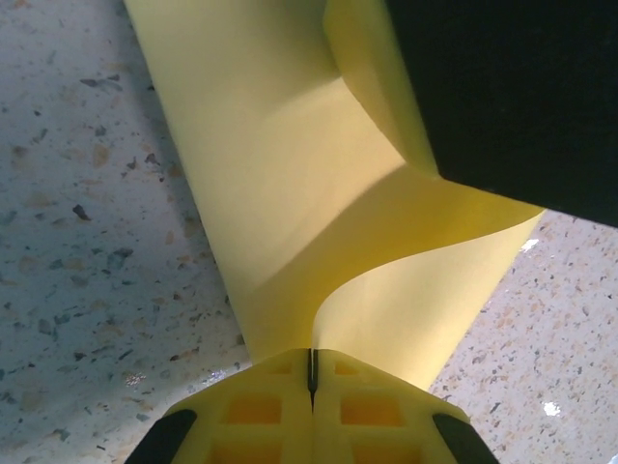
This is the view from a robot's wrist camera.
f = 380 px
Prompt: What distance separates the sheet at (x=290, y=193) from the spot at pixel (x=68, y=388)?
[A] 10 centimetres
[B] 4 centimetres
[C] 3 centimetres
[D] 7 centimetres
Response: D

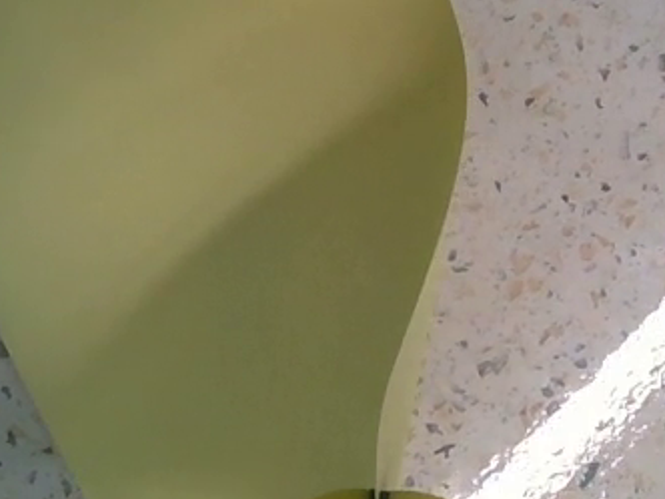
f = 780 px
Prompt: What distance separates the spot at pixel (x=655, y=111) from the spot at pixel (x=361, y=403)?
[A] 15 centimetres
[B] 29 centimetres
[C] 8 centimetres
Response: C

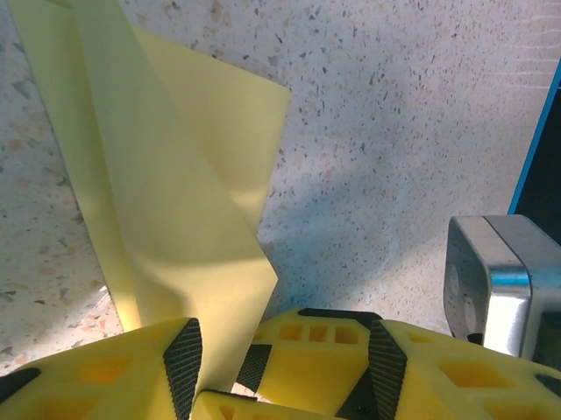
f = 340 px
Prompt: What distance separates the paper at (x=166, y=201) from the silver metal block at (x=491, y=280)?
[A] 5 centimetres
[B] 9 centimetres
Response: B

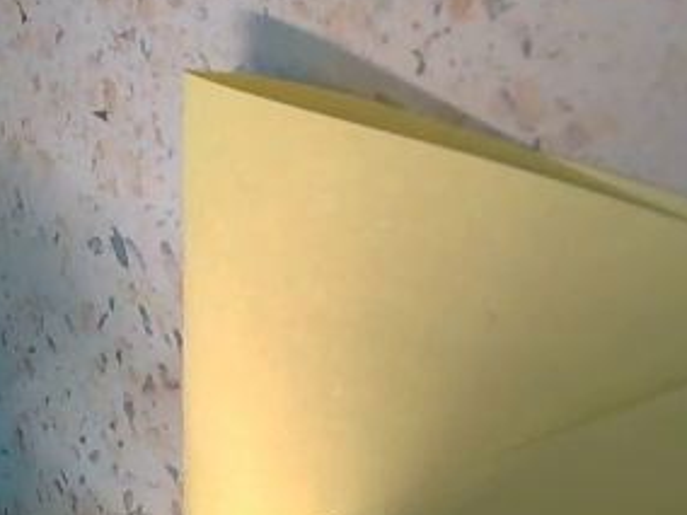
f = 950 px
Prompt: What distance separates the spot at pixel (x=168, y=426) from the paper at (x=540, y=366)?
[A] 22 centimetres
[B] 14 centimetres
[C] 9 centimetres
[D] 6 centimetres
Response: D

